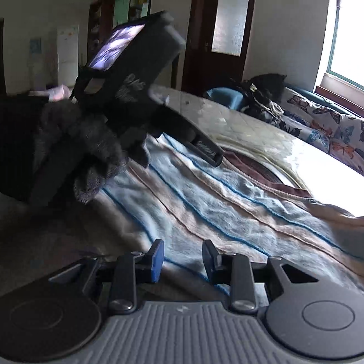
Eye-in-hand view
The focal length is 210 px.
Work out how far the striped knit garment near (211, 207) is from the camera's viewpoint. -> 22.5 cm
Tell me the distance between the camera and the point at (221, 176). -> 27.6 cm
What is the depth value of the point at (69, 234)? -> 17.6 cm
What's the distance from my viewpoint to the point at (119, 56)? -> 11.3 cm
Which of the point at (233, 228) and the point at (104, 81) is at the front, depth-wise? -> the point at (104, 81)
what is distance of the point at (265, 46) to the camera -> 165.4 cm
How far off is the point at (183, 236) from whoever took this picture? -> 18.9 cm
